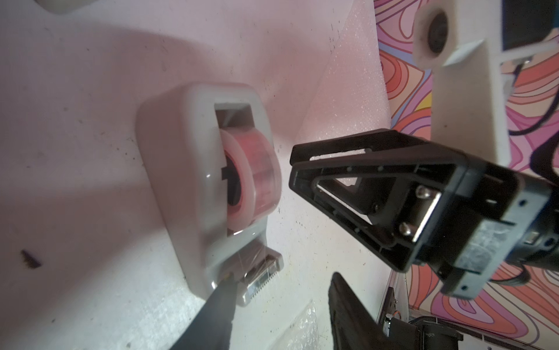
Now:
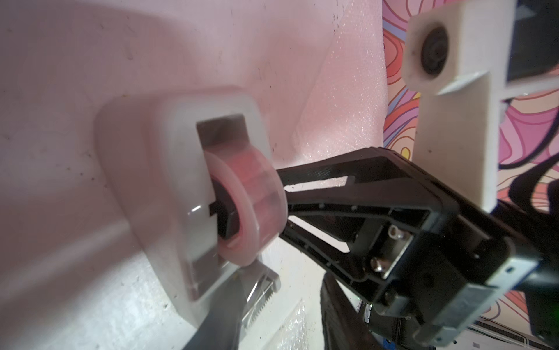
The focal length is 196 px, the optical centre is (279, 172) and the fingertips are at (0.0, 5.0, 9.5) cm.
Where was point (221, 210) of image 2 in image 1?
[230, 177]
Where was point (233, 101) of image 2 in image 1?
[242, 93]
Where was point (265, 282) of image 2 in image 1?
[268, 261]
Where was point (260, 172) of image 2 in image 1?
[262, 151]
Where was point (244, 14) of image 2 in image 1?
[251, 37]
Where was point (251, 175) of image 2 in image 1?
[255, 152]
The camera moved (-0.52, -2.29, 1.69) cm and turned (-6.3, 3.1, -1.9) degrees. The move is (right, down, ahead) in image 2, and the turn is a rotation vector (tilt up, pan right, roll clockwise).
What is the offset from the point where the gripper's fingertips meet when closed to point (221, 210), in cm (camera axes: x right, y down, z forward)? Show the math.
Same point in image 1: (230, 177)
Lens distortion: small
Corrected for the turn = (230, 177) rotated by (6.3, -3.1, 1.9) degrees = (219, 153)
Parallax in y = 153 − 210 = -57 px
Pixels from centre = 153 − 172 = -19 px
Depth = (focal length × move down − pixels from centre × move ahead) ÷ parallax = (196 × (-2.29) − (-19) × 1.69) ÷ (-57) = (-448.84 − (-32.11)) ÷ (-57) = -416.73 ÷ (-57) = 7.3 cm
Right of the camera = (x − centre x) × depth ÷ focal length = (221 − 279) × 7.3 ÷ 196 = -2.2 cm
Down from the camera = (y − centre y) × depth ÷ focal length = (210 − 172) × 7.3 ÷ 196 = 1.4 cm
From the fingertips = (right, down, depth) − fingertips = (-2.2, 1.4, 7.3) − (0.0, 5.0, 9.5) = (-2.2, -3.6, -2.2) cm
Would closing now pinch that exact spot? no
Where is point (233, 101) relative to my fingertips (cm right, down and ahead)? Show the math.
Same point in image 1: (242, 93)
Lens distortion: small
Corrected for the turn = (242, 93) rotated by (6.3, -3.1, 1.9) degrees = (232, 64)
Parallax in y = 64 − 101 = -37 px
Pixels from centre = 64 − 172 = -108 px
Depth = (focal length × move down − pixels from centre × move ahead) ÷ parallax = (196 × (-2.29) − (-108) × 1.69) ÷ (-37) = (-448.84 − (-182.52)) ÷ (-37) = -266.32 ÷ (-37) = 7.2 cm
Right of the camera ≈ -1.7 cm
Down from the camera ≈ -2.4 cm
From the fingertips = (right, down, depth) − fingertips = (-1.7, -2.4, 7.2) − (0.0, 5.0, 9.5) = (-1.7, -7.4, -2.3) cm
Would closing now pinch that exact spot? no
